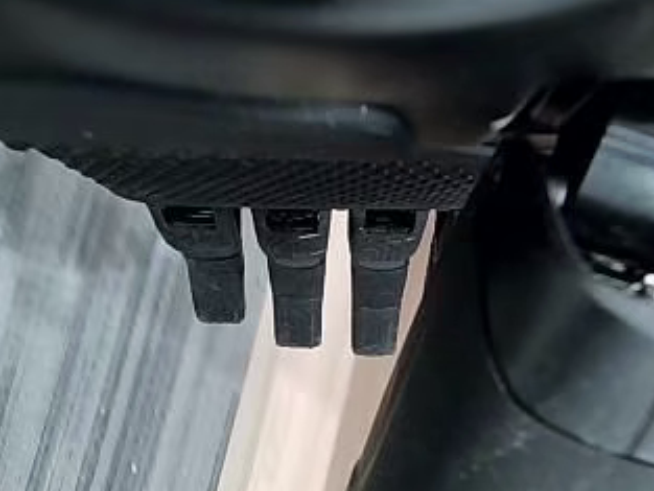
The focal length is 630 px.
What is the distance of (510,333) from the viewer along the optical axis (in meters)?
0.05

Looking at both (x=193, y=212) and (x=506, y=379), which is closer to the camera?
(x=506, y=379)

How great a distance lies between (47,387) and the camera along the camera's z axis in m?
0.62

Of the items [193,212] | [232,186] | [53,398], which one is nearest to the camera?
[232,186]

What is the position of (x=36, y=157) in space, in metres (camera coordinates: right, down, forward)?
(-0.273, -0.080, 0.624)

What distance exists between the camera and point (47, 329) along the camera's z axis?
0.62 meters

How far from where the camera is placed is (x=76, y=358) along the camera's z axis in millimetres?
639

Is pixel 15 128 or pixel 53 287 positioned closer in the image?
pixel 15 128

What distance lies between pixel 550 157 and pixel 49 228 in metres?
0.64

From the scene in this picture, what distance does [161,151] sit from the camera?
6.5 centimetres

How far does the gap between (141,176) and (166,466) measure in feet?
2.17

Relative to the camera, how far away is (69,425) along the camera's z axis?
2.078 ft

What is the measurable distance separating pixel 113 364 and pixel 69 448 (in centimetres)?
9.3

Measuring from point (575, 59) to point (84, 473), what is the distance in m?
0.69

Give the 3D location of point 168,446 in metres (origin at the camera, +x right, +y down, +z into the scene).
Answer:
(-0.177, 0.225, 0.693)

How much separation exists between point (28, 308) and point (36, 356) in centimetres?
4.7

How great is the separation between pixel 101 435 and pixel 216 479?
5.93 inches

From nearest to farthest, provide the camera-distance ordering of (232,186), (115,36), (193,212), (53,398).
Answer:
(115,36)
(232,186)
(193,212)
(53,398)

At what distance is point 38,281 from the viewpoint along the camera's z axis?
24.48 inches

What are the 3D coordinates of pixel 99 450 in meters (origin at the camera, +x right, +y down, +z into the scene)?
(-0.237, 0.214, 0.648)

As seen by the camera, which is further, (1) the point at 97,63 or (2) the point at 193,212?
(2) the point at 193,212

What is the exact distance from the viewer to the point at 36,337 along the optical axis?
0.62 metres

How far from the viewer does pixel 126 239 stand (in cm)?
67.3
